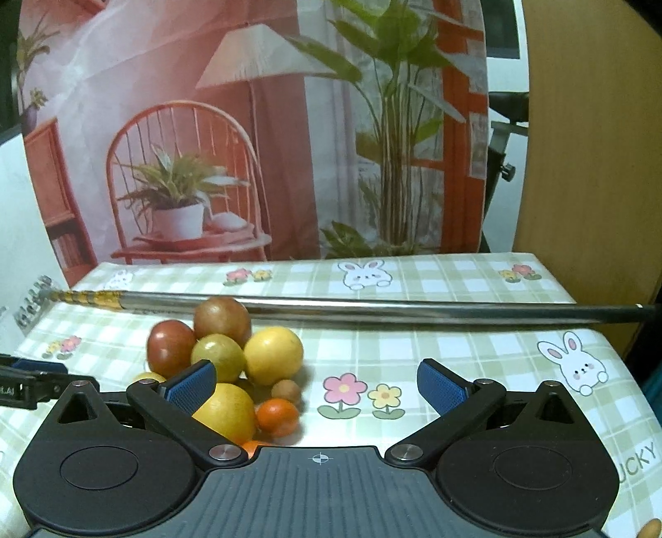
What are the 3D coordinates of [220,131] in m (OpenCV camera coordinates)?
(-0.201, -0.329, 0.565)

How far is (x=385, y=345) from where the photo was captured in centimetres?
32.5

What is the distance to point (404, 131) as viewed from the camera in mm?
550

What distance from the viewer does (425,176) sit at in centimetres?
59.5

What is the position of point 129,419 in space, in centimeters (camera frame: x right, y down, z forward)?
(-5.7, 4.0, 7.5)

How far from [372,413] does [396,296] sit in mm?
186

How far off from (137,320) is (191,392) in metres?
0.364

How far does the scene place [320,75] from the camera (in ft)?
1.635

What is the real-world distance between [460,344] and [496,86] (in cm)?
105.1

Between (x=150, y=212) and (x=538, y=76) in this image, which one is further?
(x=150, y=212)

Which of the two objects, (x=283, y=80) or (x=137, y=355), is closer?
(x=137, y=355)

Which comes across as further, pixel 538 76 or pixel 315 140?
pixel 315 140

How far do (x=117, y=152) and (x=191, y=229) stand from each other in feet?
0.918

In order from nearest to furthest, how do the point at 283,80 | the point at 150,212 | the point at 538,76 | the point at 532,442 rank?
the point at 532,442, the point at 538,76, the point at 283,80, the point at 150,212

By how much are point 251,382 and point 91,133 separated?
0.734 metres

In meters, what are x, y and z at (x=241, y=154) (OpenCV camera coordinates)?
(-0.159, -0.282, 0.595)

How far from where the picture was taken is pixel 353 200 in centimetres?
64.3

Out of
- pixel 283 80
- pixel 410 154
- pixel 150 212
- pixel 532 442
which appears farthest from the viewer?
pixel 150 212

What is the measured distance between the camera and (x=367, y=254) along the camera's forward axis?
70.5cm

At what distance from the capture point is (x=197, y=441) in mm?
60

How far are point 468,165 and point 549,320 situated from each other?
412mm

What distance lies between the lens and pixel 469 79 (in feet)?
1.549

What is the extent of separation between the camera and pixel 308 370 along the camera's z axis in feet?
1.009
